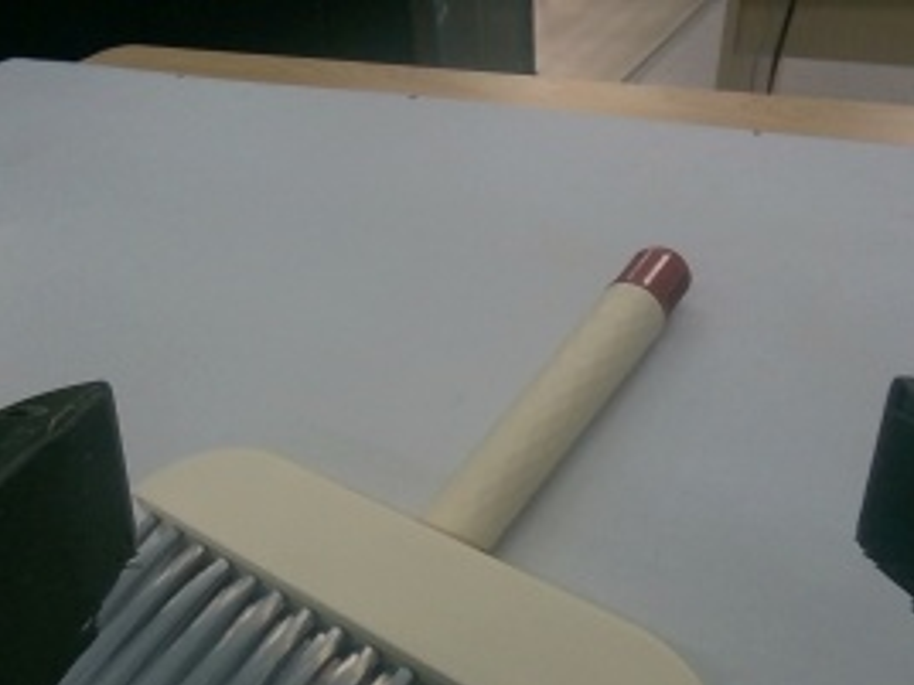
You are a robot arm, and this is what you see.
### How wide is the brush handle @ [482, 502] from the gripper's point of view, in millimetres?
21 mm

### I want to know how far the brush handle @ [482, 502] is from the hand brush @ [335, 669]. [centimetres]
5.7 cm

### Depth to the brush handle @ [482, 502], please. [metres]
0.200 m

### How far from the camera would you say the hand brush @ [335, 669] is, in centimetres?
18.0 cm

